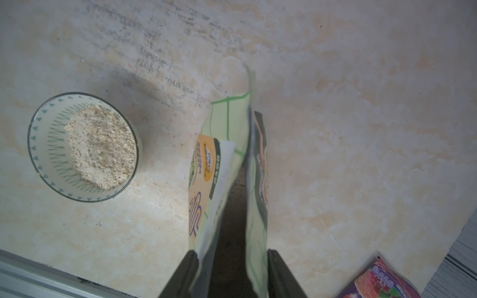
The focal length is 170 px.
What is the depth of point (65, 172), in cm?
20.0
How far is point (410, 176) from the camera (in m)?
0.278
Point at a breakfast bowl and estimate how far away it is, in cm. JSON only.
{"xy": [41, 144], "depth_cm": 18.6}
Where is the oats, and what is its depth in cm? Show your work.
Location: (102, 147)
Endpoints: (70, 155), (134, 138)
Span in the image = √((134 − 70)² + (155 − 138)²) = 66 px
True span ≈ 8.0 cm
Distance = focal length × true span / span in the image = 170 × 8.0 / 66 = 20.6 cm
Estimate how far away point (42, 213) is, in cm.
25.8
